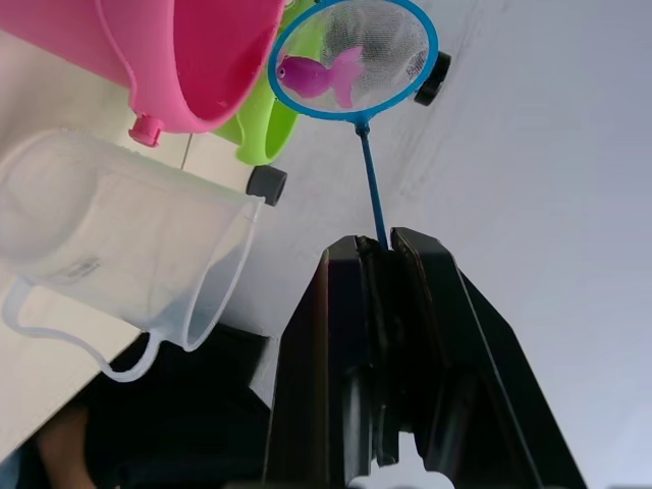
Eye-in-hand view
What is the depth value of the spot at pixel x=24, y=60? Reply in plain English.
Relative to the camera, the spot at pixel x=24, y=60 sits at a depth of 173 mm.
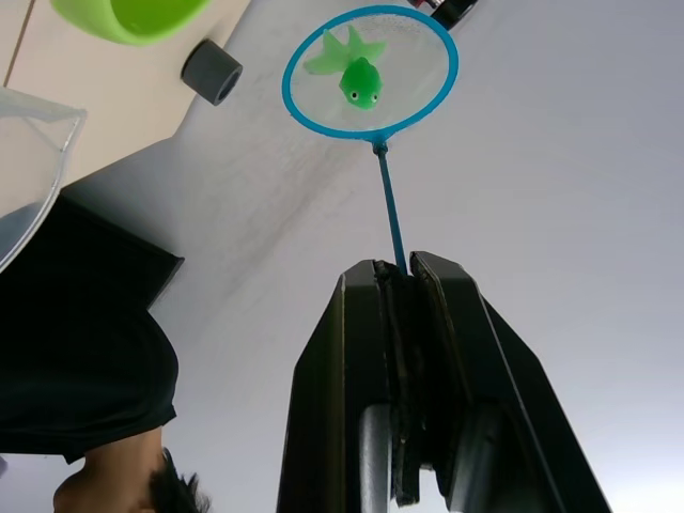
What is the depth value of the green fish at x=358, y=78? Reply in plain English.
Relative to the camera, the green fish at x=358, y=78 sits at a depth of 181 mm.
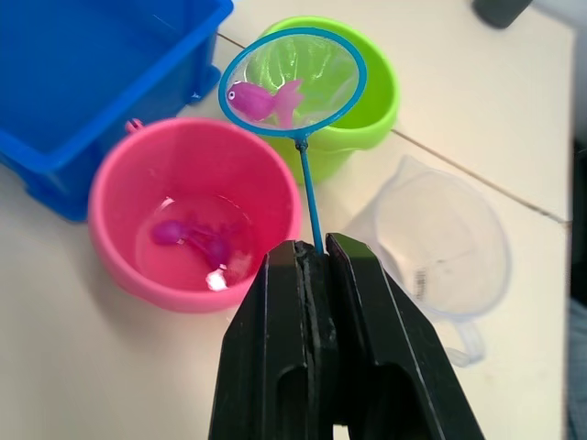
What is the depth value of the spot at pixel x=206, y=111? Reply in plain English.
Relative to the camera, the spot at pixel x=206, y=111 sits at a depth of 296 mm.
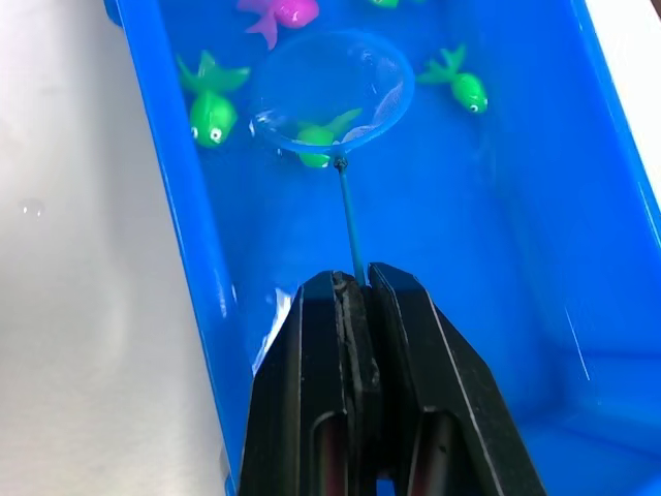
What is the depth value of the green fish at x=214, y=112? Reply in plain English.
Relative to the camera, the green fish at x=214, y=112 sits at a depth of 160 mm.
